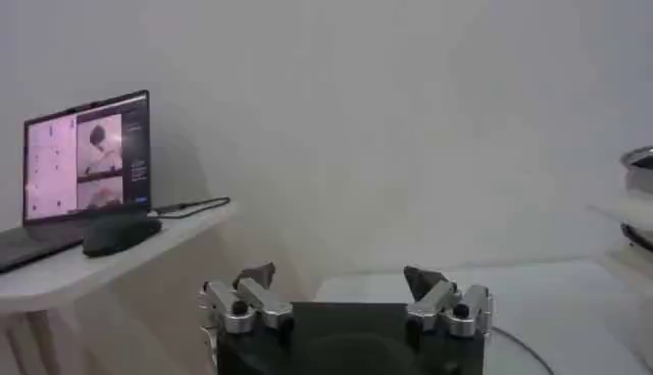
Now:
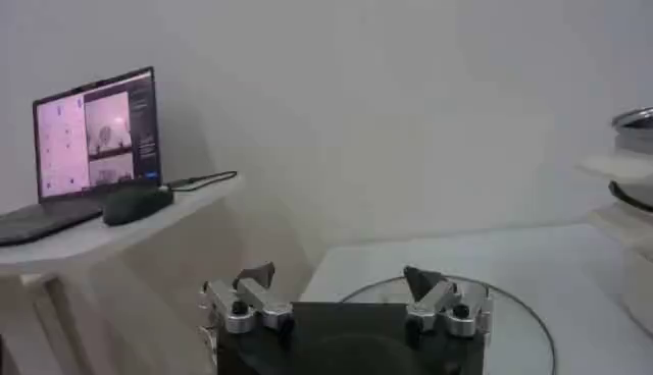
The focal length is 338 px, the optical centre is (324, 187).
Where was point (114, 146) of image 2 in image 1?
[105, 168]
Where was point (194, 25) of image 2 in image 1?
[192, 50]
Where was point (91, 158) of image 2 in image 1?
[80, 180]
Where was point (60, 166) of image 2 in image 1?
[48, 188]
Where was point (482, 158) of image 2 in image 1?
[482, 188]
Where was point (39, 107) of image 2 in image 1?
[30, 127]
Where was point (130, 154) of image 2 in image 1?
[120, 177]
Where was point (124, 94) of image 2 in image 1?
[118, 116]
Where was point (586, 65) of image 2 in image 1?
[585, 98]
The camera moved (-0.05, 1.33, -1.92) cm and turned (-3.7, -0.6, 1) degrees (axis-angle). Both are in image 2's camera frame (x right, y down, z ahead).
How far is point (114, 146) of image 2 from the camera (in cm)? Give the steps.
Same point in image 1: (105, 168)
Lens distortion: small
With the camera's turn undone = (105, 168) rotated by (3.7, 0.6, -1) degrees = (108, 150)
Parallax in x = 108 - 114 = -6 px, too small to triangulate
Depth: about 70.6 cm
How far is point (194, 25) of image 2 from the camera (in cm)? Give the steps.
Same point in image 1: (192, 50)
Lens distortion: small
With the camera's turn undone = (192, 50) rotated by (3.7, 0.6, -1) degrees = (190, 27)
Parallax in x = 190 - 194 = -4 px, too small to triangulate
Depth: about 74.5 cm
